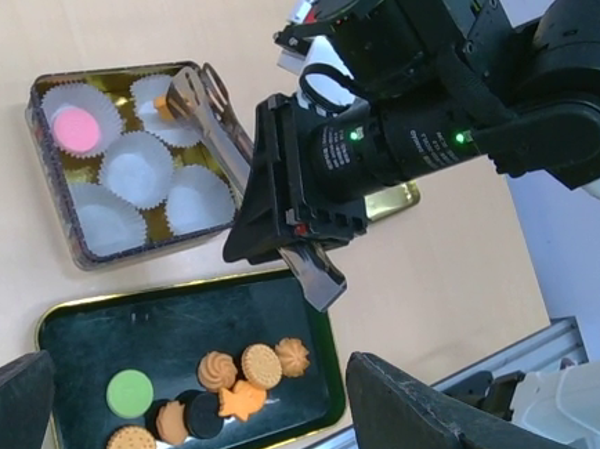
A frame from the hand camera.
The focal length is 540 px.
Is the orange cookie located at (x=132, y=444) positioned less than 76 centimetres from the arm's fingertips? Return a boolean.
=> True
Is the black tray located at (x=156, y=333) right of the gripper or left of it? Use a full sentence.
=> To reach the black tray located at (x=156, y=333), the hand has to go left.
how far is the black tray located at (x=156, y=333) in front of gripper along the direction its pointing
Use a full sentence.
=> The axial distance from the jaws to the black tray located at (x=156, y=333) is 23.2 centimetres.
